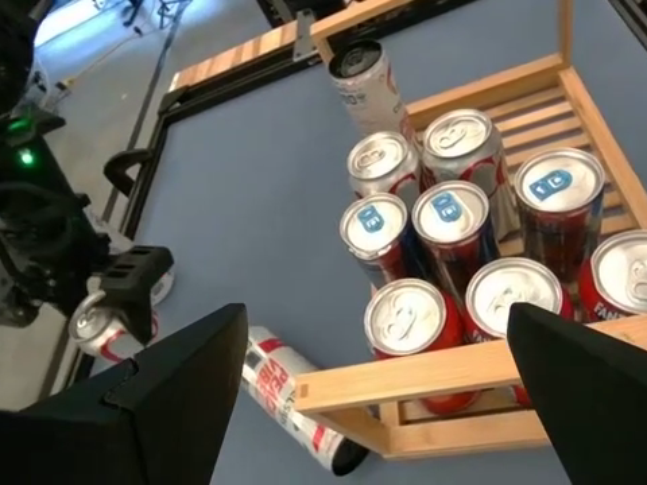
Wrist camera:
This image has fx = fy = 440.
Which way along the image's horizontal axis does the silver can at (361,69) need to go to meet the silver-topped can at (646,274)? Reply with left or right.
right
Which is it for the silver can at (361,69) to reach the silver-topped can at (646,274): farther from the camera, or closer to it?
closer
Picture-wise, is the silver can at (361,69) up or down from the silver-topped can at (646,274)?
up
